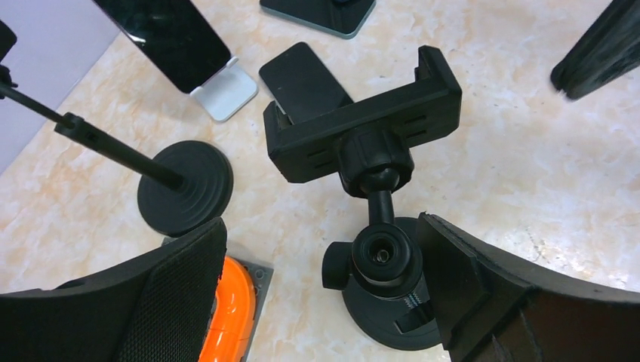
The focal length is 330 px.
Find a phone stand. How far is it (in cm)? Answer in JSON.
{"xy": [229, 88], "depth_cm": 39.9}
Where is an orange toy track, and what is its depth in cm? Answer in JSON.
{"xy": [232, 323], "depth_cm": 28.8}
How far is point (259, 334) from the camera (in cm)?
30.4
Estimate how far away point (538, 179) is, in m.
0.30
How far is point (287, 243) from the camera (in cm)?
32.8
